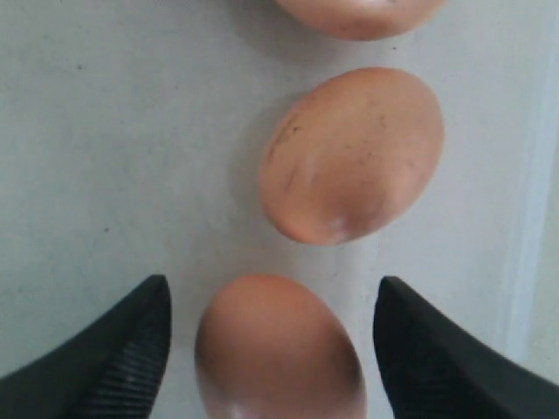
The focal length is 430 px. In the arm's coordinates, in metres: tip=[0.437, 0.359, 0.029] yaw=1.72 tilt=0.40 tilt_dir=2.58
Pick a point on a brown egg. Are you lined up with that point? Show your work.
Brown egg: pixel (275, 350)
Where the gripper would land: (276, 306)
Error right in the picture: about -0.006 m
Error up in the picture: about -0.003 m
Picture right, in the arm's axes = (cos(yaw), sin(yaw)) = (cos(1.72), sin(1.72)) = (-0.149, 0.989)
Picture up, in the arm's axes = (-sin(yaw), cos(yaw)) = (-0.989, -0.149)
Move = error right * picture right + error up * picture up = -0.006 * (-0.149, 0.989) + (-0.003) * (-0.989, -0.149) = (0.004, -0.005) m
Goal = tip + move = (0.437, 0.359) + (0.004, -0.005) = (0.441, 0.354) m
Length of the move = sqrt(0.004^2 + (-0.005)^2) = 0.006 m
Lined up (within 0.02 m)? 0.006 < 0.02, so yes
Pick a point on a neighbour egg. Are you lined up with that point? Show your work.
Neighbour egg: pixel (354, 157)
Where the gripper would land: (276, 306)
Error right in the picture: about 0.014 m
Error up in the picture: about 0.042 m
Picture right, in the arm's axes = (cos(yaw), sin(yaw)) = (cos(1.72), sin(1.72)) = (-0.149, 0.989)
Picture up, in the arm's axes = (-sin(yaw), cos(yaw)) = (-0.989, -0.149)
Move = error right * picture right + error up * picture up = 0.014 * (-0.149, 0.989) + 0.042 * (-0.989, -0.149) = (-0.044, 0.008) m
Goal = tip + move = (0.437, 0.359) + (-0.044, 0.008) = (0.393, 0.367) m
Length of the move = sqrt((-0.044)^2 + 0.008^2) = 0.045 m
Lined up (within 0.02 m)? 0.045 >= 0.02, so no
